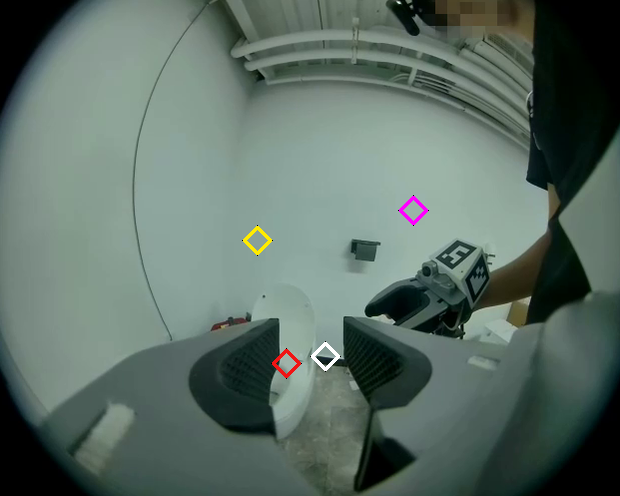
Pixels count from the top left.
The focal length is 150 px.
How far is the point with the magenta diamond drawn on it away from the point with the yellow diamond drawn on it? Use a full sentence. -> The Euclidean distance from the point with the magenta diamond drawn on it to the point with the yellow diamond drawn on it measures 1215 mm.
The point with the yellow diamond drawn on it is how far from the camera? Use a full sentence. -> The distance from the camera to the point with the yellow diamond drawn on it comes out to 1149 mm.
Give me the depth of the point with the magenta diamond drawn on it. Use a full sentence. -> The depth of the point with the magenta diamond drawn on it is 958 mm.
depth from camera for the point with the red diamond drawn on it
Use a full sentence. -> The depth of the point with the red diamond drawn on it is 668 mm.
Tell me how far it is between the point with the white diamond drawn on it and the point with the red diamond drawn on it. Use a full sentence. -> The point with the white diamond drawn on it and the point with the red diamond drawn on it are 643 mm apart.
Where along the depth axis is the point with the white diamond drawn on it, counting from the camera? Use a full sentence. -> The point with the white diamond drawn on it is at a depth of 1143 mm.
